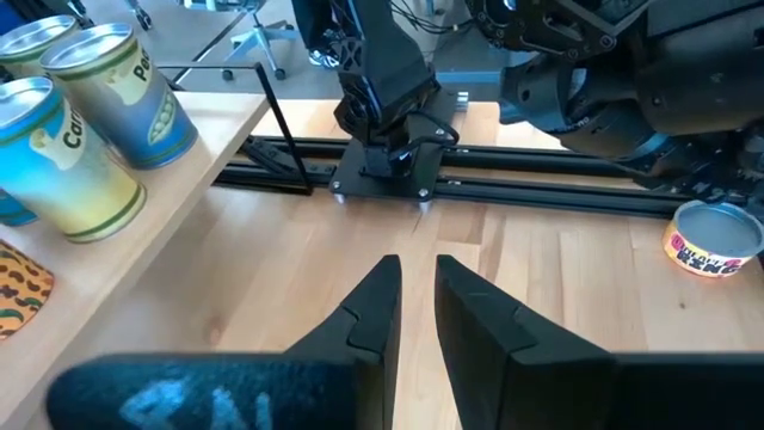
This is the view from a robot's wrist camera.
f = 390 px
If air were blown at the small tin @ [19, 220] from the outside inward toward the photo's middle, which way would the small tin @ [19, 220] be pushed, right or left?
Right
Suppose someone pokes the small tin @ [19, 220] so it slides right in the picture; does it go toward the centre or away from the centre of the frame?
Toward the centre
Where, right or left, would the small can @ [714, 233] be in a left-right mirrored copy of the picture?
Left
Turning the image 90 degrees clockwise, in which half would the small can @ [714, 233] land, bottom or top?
Bottom
